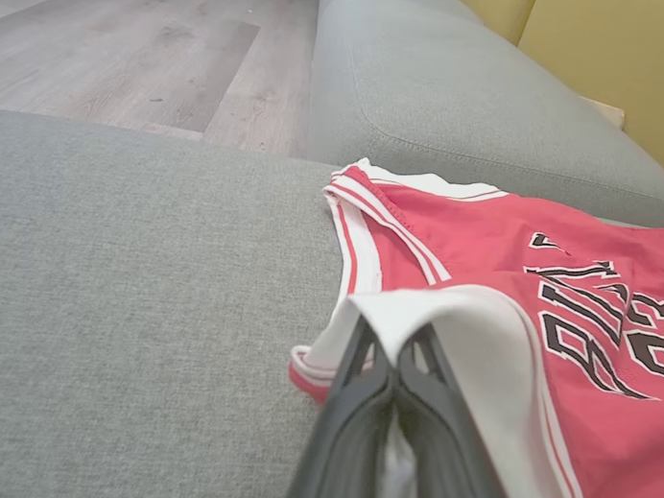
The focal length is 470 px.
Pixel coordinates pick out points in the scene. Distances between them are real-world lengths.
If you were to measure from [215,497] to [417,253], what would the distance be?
6.85 inches

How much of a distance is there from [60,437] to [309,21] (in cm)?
265.8

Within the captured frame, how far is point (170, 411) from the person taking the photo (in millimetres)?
179

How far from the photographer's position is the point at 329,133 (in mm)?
716

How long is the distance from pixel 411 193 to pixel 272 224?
108 millimetres

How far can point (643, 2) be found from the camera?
937 millimetres

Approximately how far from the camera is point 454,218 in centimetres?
33.1

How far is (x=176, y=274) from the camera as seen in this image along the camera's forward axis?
0.239 metres

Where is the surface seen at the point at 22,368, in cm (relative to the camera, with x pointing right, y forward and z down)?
(-11.5, 18.5, 4.5)

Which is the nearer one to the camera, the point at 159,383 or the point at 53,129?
the point at 159,383

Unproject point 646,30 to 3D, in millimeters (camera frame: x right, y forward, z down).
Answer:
(647, 904, -456)

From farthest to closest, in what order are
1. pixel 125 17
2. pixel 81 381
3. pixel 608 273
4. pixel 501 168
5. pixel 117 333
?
pixel 125 17 → pixel 501 168 → pixel 608 273 → pixel 117 333 → pixel 81 381

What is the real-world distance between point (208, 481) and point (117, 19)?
203.2 cm

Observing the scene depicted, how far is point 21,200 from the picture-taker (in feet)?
0.896

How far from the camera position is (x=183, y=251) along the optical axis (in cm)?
25.6

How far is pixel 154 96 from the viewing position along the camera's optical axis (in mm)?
1348

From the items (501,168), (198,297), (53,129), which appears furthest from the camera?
(501,168)

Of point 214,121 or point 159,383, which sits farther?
point 214,121

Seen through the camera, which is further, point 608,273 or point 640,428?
point 608,273

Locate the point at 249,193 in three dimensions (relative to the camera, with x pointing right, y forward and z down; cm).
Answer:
(-5.3, 32.3, -3.7)

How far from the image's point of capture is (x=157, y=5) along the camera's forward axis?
2.112 meters

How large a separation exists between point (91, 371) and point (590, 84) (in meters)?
1.208
